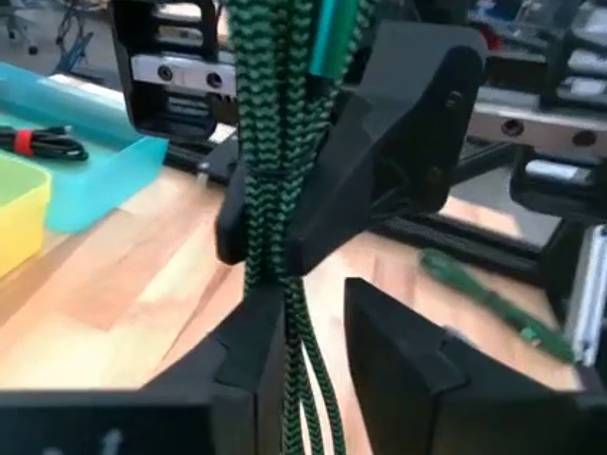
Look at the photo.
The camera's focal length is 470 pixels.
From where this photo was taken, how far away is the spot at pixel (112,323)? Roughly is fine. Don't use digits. thirteen inches
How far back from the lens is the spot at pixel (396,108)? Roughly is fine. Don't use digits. five inches
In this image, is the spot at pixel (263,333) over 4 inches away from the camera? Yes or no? no
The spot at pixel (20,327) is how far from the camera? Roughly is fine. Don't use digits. twelve inches
